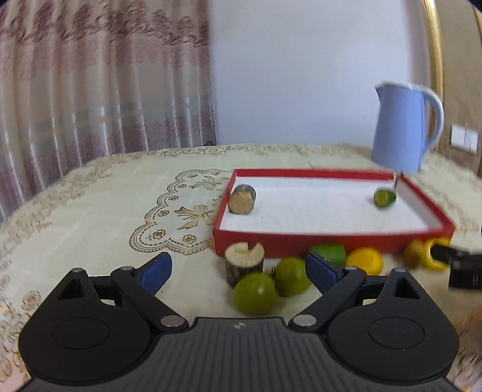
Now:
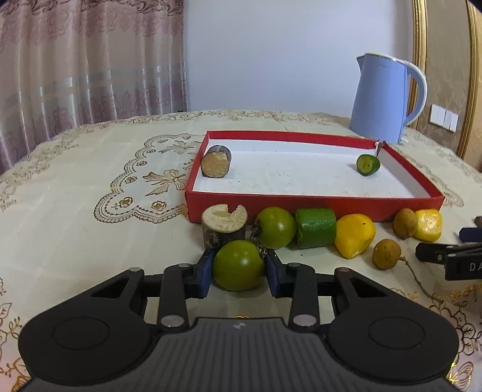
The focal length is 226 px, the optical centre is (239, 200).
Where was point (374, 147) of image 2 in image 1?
[392, 178]
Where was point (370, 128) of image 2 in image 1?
[390, 157]
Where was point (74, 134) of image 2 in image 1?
[107, 162]
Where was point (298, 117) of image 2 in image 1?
[321, 150]
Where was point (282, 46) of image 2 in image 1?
[305, 76]
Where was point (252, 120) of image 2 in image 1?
[278, 155]
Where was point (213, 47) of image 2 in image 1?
[239, 79]
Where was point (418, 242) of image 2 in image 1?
[426, 271]
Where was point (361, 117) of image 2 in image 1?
[382, 147]
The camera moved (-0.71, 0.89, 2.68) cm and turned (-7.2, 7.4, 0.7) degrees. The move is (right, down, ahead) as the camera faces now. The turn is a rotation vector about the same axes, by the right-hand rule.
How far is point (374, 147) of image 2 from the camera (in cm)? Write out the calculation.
In image 1: (392, 178)
Lens distortion: too large to triangulate
Depth ≈ 35.2 cm
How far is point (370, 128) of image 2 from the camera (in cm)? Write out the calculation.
In image 1: (390, 157)
Lens distortion: too large to triangulate
Depth ≈ 47.4 cm
